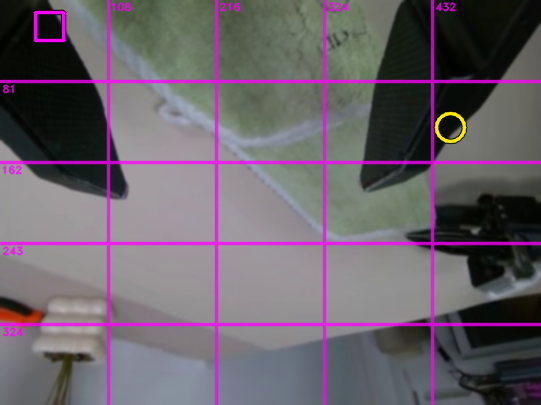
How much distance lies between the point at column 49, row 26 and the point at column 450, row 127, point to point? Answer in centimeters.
8.1

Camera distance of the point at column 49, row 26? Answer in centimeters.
6.7

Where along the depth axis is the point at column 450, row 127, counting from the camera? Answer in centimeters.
6.2

